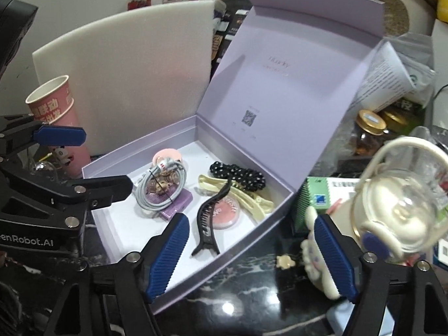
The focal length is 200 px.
With pixel columns counted from the left edge, is the cream character teapot's column minus the centre column positive or negative? -> positive
Does reaching the cream character teapot with the camera take a longer move than reaching the pink compact? -> no
Which direction, right or left, in the image should the cream character teapot be carried to place it onto the black dotted scrunchie? -> left
Flicking between left and right images of a stereo camera here, which would appear to jump less: the black dotted scrunchie or the cream character teapot? -> the black dotted scrunchie
